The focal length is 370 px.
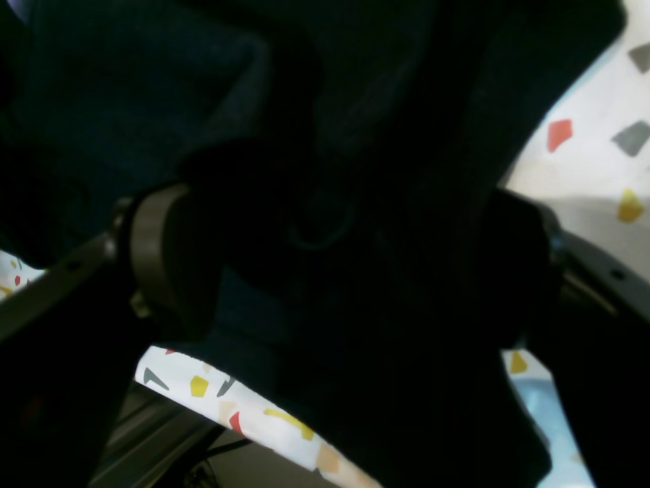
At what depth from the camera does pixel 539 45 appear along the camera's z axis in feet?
0.262

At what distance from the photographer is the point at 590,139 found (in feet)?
0.298

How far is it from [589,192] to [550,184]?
0.050 feet

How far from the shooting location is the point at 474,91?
8.3cm

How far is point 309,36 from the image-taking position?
99mm

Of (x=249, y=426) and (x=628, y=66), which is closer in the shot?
(x=628, y=66)

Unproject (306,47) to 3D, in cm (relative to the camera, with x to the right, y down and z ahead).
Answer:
(-0.5, -5.2, 10.0)

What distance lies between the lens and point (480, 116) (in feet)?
0.276

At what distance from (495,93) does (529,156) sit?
0.055 feet

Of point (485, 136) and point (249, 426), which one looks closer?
point (485, 136)

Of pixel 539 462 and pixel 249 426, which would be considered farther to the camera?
pixel 249 426

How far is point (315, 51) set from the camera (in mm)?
99

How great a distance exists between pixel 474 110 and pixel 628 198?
0.154 feet

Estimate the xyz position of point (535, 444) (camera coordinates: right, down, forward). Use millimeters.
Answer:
(56, 53, 95)

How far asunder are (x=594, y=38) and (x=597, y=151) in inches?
1.04

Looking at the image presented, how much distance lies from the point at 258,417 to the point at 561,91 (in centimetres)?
18.4

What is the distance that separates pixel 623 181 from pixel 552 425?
0.065m

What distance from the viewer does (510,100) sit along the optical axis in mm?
80

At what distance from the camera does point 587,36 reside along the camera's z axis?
85mm

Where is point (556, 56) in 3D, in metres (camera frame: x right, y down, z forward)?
(0.054, -0.043, 0.083)

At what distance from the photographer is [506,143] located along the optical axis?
0.270ft
